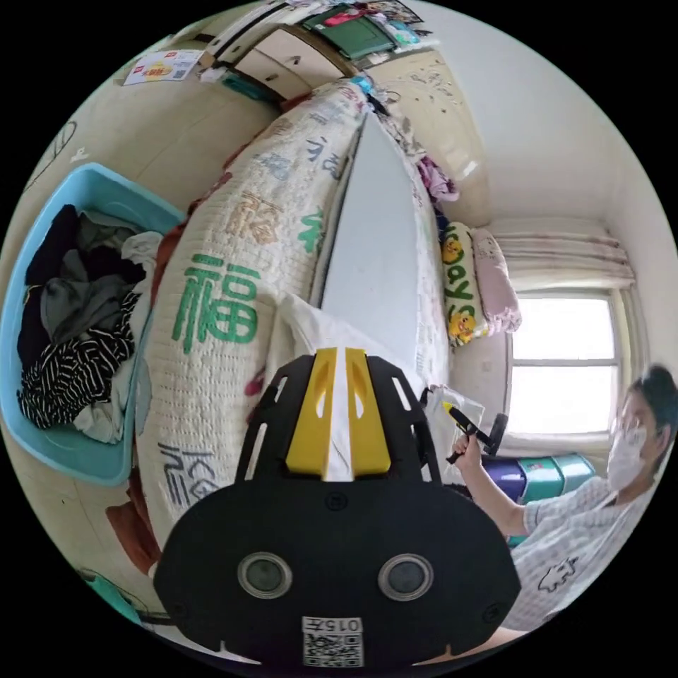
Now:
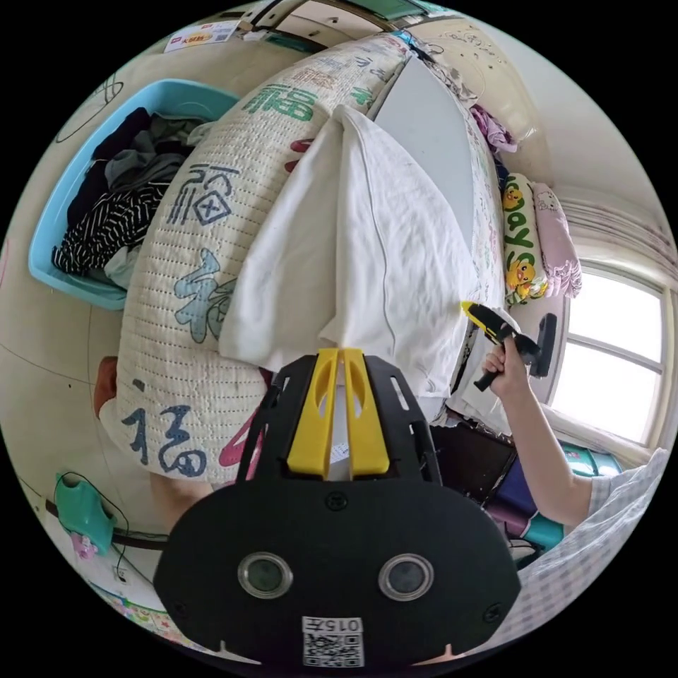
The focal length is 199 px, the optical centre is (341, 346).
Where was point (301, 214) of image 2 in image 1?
hidden
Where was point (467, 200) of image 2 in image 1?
[410, 301]
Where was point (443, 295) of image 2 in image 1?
hidden
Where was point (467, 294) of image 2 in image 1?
hidden
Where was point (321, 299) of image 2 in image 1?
hidden
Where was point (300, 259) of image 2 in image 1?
hidden
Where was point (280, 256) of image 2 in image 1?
hidden
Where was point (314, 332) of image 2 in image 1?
hidden
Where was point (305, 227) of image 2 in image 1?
hidden
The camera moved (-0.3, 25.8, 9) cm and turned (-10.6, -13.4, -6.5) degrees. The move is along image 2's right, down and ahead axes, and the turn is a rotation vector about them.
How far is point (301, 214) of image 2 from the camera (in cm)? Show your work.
In image 1: hidden, so can't triangulate
Estimated depth ≈ 19.7 cm
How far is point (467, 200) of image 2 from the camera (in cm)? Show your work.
In image 1: (410, 301)
Lens distortion: too large to triangulate
Estimated depth ≈ 49.6 cm
